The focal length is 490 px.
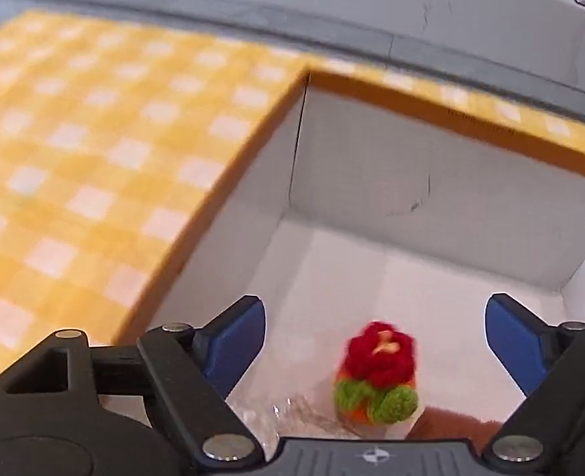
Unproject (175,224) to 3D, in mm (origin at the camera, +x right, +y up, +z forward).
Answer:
(-77, 8, 319)

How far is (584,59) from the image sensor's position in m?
1.374

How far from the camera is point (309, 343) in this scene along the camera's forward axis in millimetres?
269

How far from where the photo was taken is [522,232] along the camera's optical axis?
28.0 cm

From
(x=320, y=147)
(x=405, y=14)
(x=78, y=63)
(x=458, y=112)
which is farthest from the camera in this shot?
(x=405, y=14)

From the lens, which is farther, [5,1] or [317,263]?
[5,1]

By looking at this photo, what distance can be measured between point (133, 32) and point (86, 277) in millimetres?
334

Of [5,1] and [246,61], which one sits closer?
[246,61]

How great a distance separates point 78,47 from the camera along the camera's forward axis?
469 millimetres

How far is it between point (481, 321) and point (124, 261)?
221 mm

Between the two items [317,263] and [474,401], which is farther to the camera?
[317,263]

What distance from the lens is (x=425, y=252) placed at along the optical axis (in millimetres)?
316

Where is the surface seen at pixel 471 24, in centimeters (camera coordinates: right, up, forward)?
(56.5, 68.8, 141.2)

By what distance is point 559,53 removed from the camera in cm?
138.7

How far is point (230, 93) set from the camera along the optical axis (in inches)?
17.07

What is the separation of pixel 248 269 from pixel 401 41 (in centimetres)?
141.8

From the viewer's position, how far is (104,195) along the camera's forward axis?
12.96 inches

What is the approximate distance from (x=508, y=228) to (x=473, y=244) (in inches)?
1.00

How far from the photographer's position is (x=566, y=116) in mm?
1314

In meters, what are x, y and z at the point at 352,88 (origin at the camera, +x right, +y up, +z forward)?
(0.031, 0.080, 0.257)

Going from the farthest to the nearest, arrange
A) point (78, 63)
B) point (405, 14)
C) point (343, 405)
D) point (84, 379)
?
point (405, 14), point (78, 63), point (343, 405), point (84, 379)

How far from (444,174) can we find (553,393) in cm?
21.6
